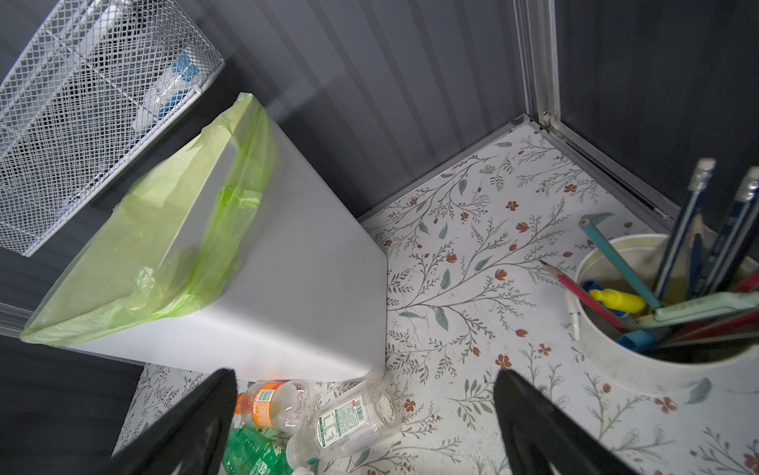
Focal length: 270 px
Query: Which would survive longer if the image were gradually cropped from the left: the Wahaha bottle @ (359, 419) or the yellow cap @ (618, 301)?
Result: The yellow cap.
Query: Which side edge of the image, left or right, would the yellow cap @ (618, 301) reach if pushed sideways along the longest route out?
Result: Left.
